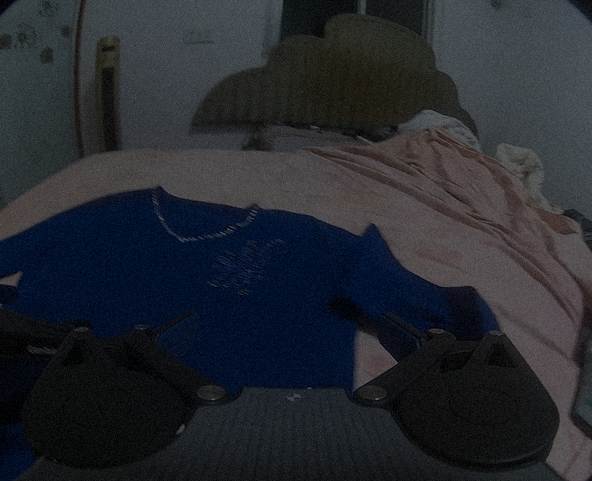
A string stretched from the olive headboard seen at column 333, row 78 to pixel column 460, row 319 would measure 153.9cm.
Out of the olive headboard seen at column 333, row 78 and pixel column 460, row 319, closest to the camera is pixel column 460, row 319.
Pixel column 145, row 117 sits 126.5cm from the camera.
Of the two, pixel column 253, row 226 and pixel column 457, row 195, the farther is pixel column 457, row 195.
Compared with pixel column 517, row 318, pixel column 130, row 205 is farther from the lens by 14.7cm.
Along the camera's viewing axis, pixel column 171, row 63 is 114.3cm out.
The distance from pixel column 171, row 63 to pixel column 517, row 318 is 169.2cm.
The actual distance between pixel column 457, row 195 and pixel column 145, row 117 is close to 153.5cm.
